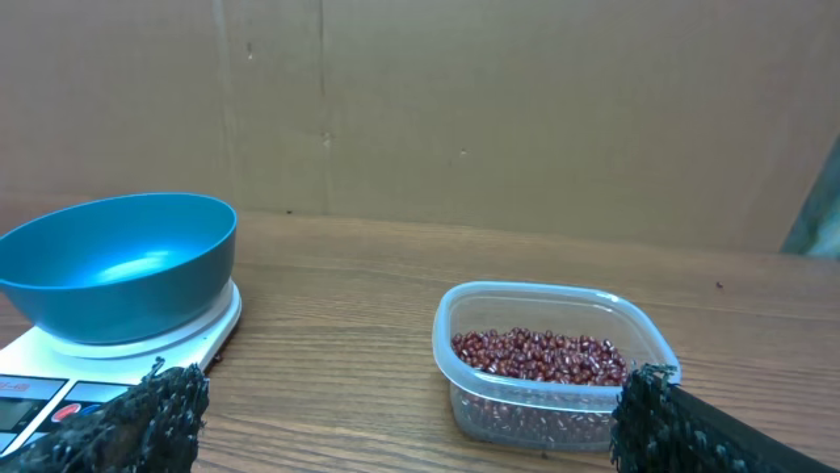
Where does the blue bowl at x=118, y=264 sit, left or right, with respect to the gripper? Left
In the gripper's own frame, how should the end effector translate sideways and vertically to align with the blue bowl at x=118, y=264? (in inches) Left: 11.0 in, then down: 4.6 in
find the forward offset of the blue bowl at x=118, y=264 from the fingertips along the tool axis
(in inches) 10.7 in
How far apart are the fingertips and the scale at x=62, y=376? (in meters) 0.335 m
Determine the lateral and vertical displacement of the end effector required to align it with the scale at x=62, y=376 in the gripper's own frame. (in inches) Left: 10.1 in, then down: 5.8 in
